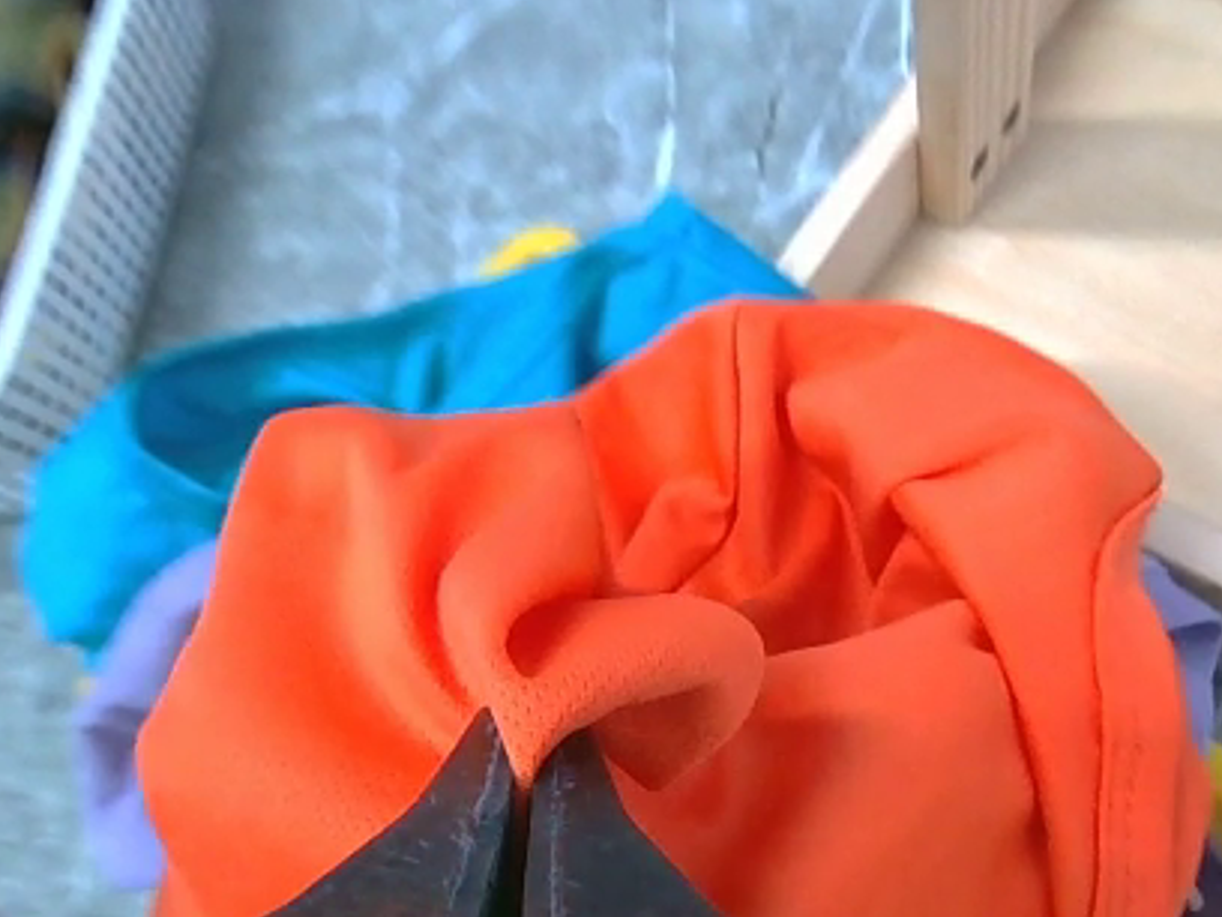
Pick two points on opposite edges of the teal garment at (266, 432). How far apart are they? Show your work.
True span ≈ 26.3 cm
Endpoints: (18, 560), (699, 212)
Span in the image = sqrt((699 - 18)^2 + (560 - 212)^2) = 765 px
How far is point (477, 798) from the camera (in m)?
0.11
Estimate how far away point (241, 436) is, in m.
0.40
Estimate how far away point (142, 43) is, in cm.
54.3
